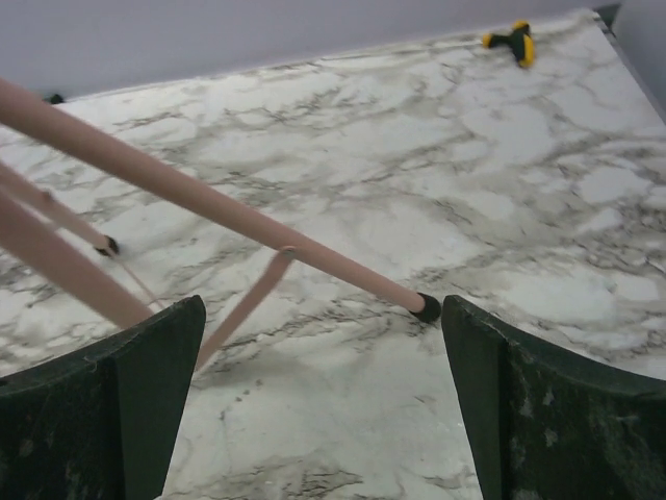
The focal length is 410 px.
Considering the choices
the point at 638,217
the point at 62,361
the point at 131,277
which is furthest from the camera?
the point at 131,277

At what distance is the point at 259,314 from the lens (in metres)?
0.343

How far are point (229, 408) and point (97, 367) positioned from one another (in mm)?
237

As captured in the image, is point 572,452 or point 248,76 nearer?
point 572,452

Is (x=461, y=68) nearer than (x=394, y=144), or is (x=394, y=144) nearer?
(x=394, y=144)

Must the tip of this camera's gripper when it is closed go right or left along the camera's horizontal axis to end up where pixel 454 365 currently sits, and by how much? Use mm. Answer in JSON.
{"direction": "right", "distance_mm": 45}

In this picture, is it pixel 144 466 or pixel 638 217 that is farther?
pixel 638 217

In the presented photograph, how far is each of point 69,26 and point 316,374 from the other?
0.573m

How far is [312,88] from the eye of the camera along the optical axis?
20.18 inches

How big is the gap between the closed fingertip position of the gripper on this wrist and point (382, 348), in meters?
0.172

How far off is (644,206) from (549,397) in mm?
346

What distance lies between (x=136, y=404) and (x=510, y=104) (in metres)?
0.450

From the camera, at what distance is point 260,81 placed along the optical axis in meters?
0.541

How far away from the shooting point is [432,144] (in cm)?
41.9

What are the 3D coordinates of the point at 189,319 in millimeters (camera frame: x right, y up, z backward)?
(-49, -22, -137)

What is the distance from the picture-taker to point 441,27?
52.8 cm

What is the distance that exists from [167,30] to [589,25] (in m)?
0.535

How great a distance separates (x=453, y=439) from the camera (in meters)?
0.265

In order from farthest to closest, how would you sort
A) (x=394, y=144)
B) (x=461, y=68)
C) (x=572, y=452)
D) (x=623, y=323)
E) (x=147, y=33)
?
(x=147, y=33) → (x=461, y=68) → (x=394, y=144) → (x=623, y=323) → (x=572, y=452)

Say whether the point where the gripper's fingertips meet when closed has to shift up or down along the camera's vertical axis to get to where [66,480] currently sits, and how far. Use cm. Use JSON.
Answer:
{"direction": "down", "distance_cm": 2.3}

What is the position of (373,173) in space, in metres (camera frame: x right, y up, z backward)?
(0.037, 0.080, -0.411)

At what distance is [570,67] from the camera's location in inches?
17.59

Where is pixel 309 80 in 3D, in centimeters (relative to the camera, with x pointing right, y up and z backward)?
(-3.4, 22.1, -52.2)

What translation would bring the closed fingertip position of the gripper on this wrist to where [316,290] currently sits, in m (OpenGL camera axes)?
(-0.011, -0.012, -0.197)

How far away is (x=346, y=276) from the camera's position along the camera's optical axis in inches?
9.41

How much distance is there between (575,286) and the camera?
0.307 meters

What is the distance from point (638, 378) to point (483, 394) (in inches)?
1.57
